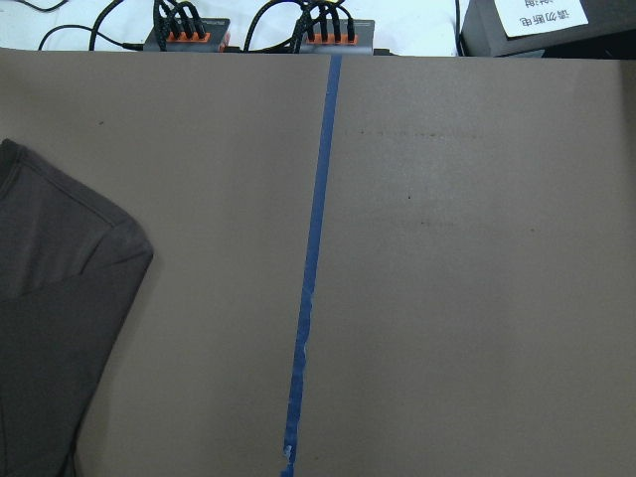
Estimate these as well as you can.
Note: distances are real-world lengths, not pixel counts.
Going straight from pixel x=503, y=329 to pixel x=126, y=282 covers 30.8 centimeters.
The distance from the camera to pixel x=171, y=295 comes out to 38.6 centimeters.
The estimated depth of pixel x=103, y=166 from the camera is 42.5 centimeters.
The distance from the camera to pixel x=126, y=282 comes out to 39.0 centimeters.
